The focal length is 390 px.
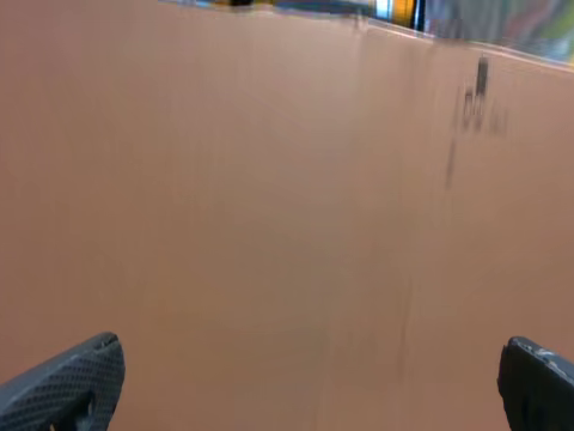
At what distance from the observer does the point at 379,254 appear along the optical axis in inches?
25.64

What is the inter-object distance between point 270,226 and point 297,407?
1.009 feet

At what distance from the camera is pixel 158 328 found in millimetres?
631

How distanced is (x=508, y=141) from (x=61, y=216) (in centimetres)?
76.4

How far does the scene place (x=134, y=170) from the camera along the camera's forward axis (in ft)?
2.041

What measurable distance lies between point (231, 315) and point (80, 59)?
1.508ft

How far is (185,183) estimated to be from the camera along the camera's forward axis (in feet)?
2.049

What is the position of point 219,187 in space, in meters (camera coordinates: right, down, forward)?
(-0.106, -0.045, 0.626)

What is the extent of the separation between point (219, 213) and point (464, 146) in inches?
17.26

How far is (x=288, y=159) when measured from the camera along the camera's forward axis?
0.630m

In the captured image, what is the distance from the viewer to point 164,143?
2.040ft

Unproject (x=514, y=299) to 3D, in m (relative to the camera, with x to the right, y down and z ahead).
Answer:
(0.424, 0.157, 0.690)

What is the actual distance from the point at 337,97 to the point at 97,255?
18.01 inches

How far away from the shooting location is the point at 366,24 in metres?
0.633

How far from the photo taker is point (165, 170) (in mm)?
623

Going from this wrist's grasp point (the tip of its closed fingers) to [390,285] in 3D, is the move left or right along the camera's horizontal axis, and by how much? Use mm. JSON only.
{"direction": "right", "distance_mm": 172}

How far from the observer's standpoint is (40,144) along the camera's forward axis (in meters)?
0.617

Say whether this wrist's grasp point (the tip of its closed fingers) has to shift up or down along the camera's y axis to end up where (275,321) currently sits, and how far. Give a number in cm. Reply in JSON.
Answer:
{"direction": "down", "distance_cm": 13.9}

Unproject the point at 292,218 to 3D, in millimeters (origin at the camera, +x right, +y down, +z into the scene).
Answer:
(10, 5, 633)

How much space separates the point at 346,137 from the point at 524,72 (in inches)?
14.27

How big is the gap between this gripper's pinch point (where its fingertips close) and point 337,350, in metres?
0.593

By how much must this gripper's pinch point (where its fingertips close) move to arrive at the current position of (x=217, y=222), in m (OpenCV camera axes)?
(-0.116, -0.023, 0.533)
